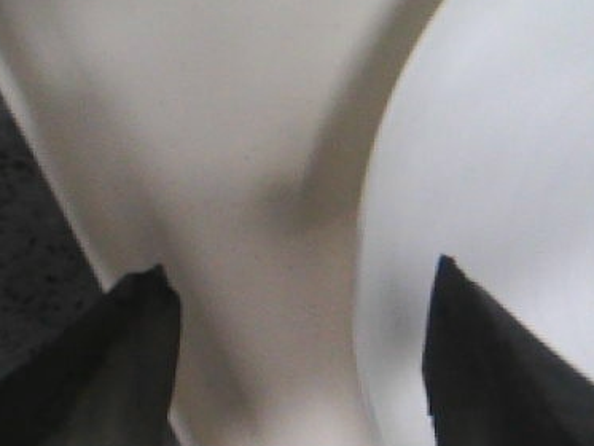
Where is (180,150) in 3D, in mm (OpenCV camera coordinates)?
(-24, -15, 161)

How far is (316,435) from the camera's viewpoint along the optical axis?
0.567ft

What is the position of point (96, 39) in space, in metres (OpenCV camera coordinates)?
(-0.040, -0.037, 0.155)

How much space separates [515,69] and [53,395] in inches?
4.87

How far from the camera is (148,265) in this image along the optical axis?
161mm

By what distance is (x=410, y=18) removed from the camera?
165 millimetres

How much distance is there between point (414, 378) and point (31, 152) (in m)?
0.09

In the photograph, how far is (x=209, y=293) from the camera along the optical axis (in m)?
0.17

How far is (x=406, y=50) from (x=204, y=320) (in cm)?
7.2

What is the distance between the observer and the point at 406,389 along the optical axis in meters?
0.17

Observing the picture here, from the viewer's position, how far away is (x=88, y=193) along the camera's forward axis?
6.11 inches

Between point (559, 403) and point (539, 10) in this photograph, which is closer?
point (559, 403)

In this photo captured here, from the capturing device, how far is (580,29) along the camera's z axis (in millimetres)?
173

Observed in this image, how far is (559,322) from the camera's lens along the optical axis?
0.18 metres

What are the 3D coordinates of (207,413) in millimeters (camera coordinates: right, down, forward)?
(-18, 39, 165)

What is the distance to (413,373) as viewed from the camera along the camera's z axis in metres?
0.17

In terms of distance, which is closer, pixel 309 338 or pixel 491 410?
pixel 491 410

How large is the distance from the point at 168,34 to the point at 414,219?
0.07 m

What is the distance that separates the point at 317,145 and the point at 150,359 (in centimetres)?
6.7

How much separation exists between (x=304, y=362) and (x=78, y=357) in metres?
0.08
